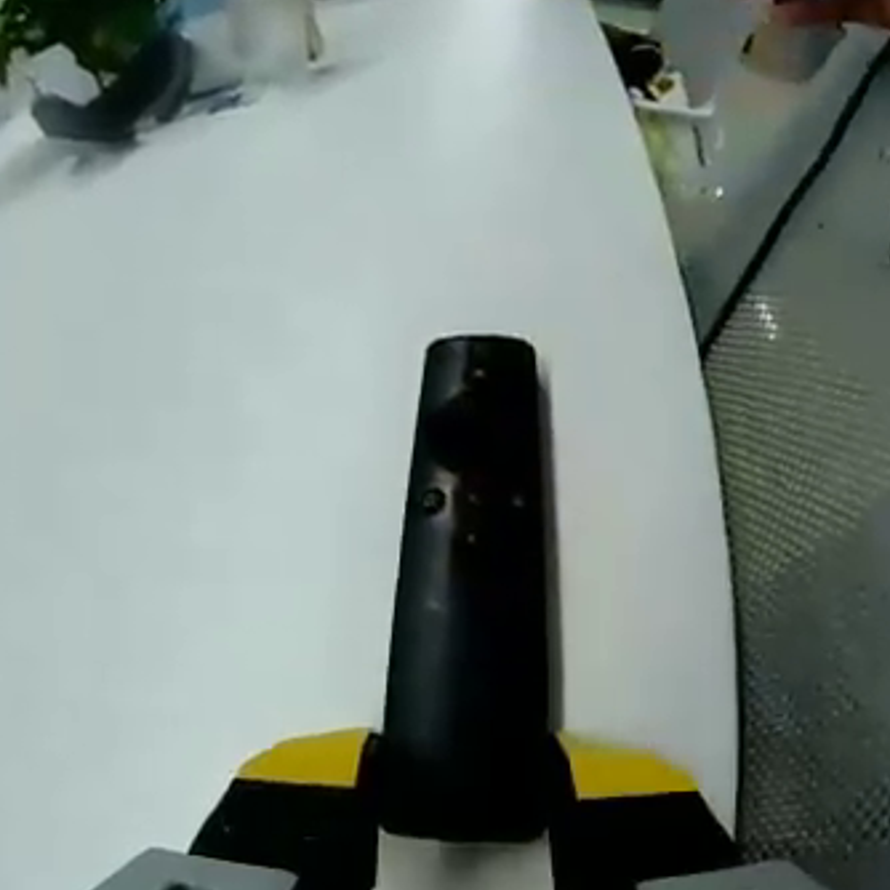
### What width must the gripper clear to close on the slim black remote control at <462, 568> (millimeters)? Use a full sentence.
The span of the slim black remote control at <462, 568> from edge to edge is 37 millimeters.

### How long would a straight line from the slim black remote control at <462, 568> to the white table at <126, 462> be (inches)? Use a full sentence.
Going straight from the slim black remote control at <462, 568> to the white table at <126, 462> covers 5.3 inches.

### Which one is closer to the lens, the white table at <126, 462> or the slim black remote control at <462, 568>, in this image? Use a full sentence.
Measured from the camera, the closer of the white table at <126, 462> and the slim black remote control at <462, 568> is the slim black remote control.

